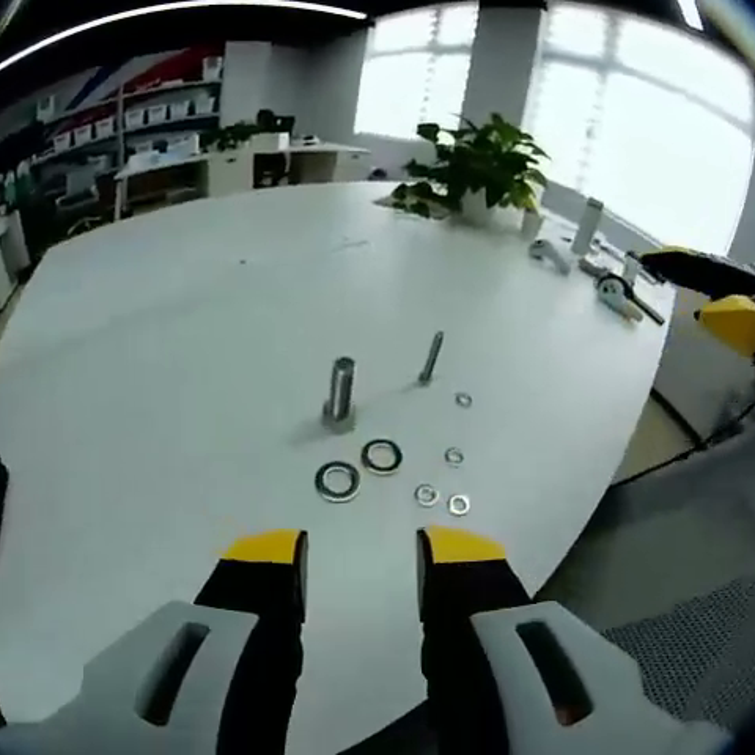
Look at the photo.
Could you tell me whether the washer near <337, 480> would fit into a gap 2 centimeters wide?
nope
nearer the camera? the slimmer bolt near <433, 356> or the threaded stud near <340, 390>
the threaded stud
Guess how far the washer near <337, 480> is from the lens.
25.6 centimeters
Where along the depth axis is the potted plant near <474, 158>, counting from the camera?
71.8 centimeters
